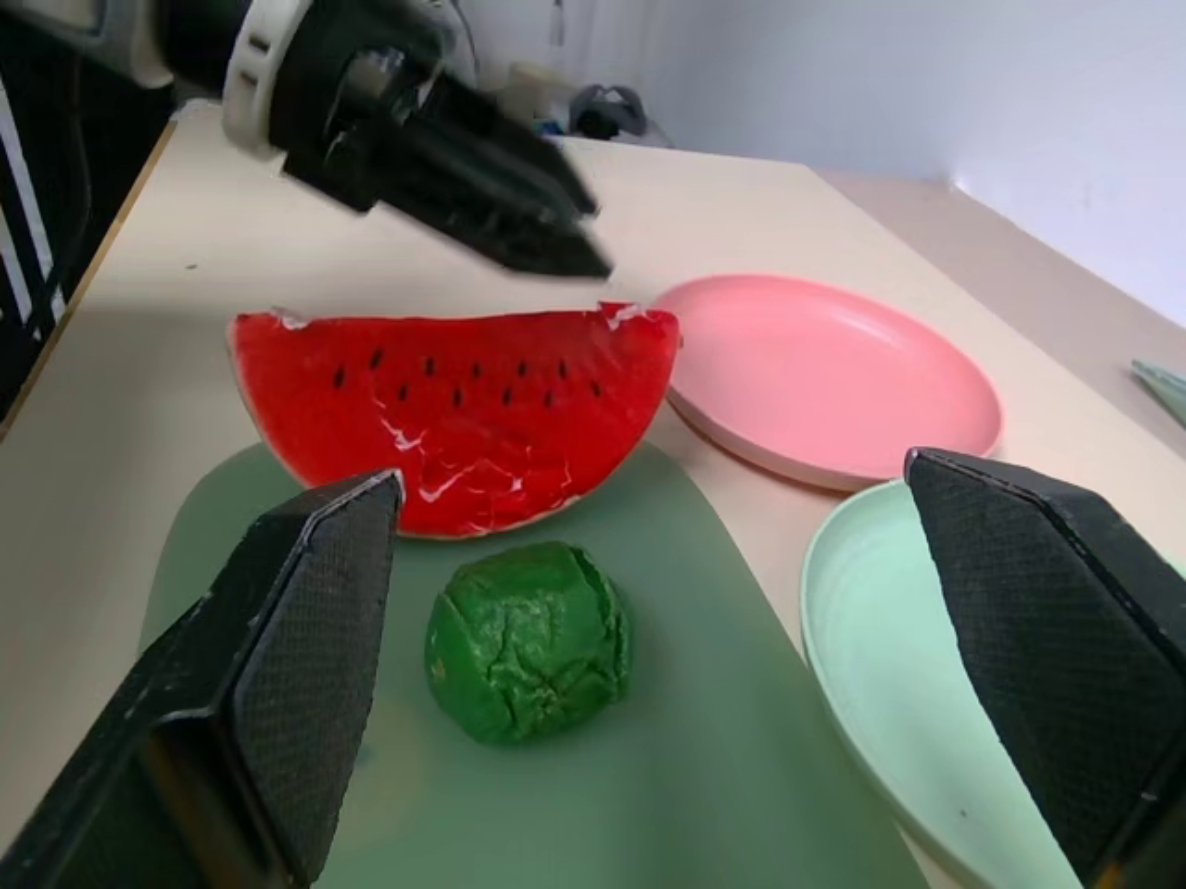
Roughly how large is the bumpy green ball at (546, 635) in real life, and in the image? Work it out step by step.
True size ≈ 5.6 cm
Edges: (429, 677), (623, 609)
Size in the image = √((623 - 429)² + (677 - 609)²) = 206 px
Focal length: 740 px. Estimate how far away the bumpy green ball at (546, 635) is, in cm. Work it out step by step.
Depth = focal length · true size / size in the image = 740 · 5.6 / 206 = 20.1 cm
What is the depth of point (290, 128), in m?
0.211
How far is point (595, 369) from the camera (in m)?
0.271
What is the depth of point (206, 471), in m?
0.284
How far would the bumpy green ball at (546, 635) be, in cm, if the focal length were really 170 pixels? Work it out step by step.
Depth = focal length · true size / size in the image = 170 · 5.6 / 206 = 4.6 cm
